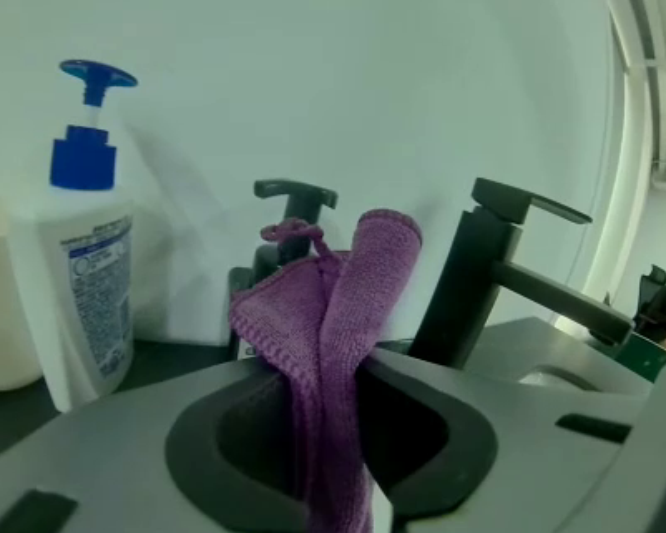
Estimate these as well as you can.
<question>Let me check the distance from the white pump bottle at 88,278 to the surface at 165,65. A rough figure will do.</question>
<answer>approximately 13 centimetres</answer>
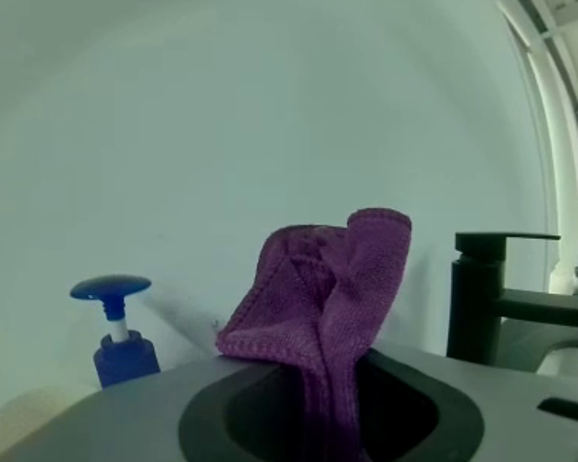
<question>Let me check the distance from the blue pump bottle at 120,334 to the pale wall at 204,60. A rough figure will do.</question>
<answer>approximately 19 centimetres</answer>
